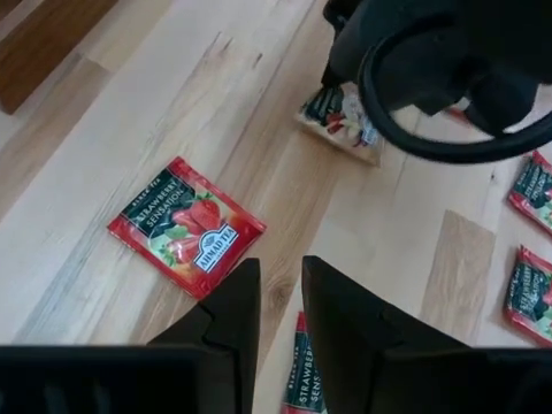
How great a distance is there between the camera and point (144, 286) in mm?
215

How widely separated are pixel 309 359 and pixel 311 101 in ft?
0.601

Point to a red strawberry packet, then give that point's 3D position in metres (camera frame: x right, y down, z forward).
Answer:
(185, 228), at (-0.057, 0.013, 0.229)

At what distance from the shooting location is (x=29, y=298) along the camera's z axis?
195 millimetres

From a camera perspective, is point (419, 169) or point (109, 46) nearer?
point (109, 46)

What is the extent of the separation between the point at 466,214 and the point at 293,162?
143 millimetres

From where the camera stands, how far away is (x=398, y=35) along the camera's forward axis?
161 mm

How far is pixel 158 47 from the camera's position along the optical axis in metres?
0.272

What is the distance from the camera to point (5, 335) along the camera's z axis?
186mm

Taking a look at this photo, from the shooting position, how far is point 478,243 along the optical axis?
0.293m

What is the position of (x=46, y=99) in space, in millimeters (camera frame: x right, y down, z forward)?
(-151, -71, 235)

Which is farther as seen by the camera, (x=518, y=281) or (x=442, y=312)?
(x=518, y=281)

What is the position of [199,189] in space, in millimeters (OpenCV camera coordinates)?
(-51, -12, 242)

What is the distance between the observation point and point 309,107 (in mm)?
286

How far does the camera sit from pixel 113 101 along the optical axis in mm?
247

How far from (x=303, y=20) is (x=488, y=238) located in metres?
0.232

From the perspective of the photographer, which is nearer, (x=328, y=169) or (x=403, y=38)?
(x=403, y=38)

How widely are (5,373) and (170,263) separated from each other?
192 mm
